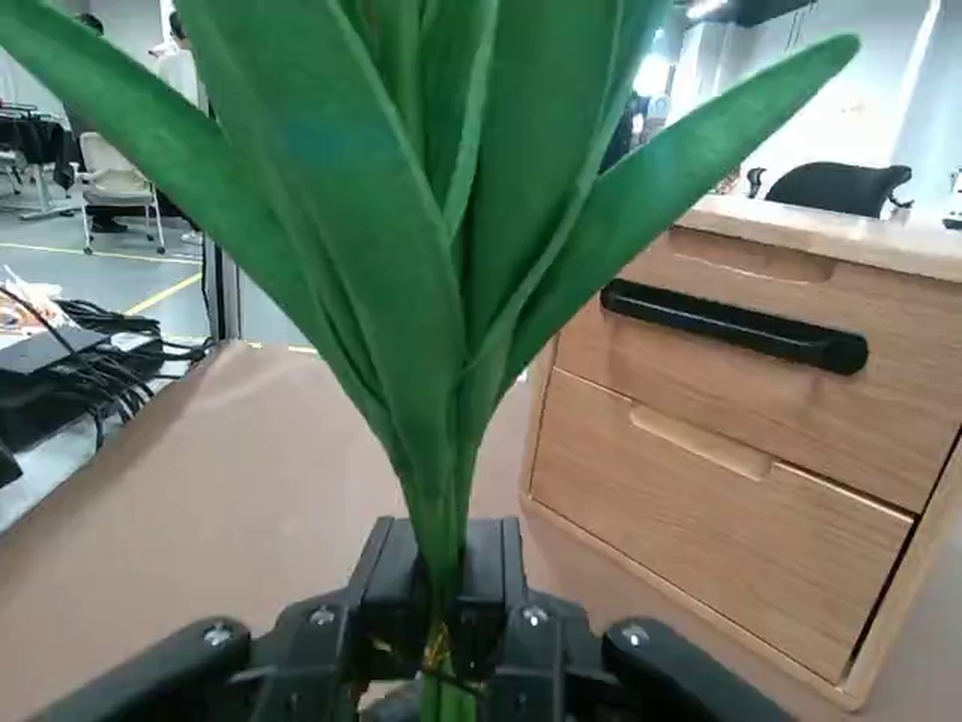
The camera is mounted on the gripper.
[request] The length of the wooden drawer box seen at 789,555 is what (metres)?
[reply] 0.298m
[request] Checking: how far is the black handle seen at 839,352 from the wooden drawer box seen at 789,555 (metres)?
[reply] 0.162m
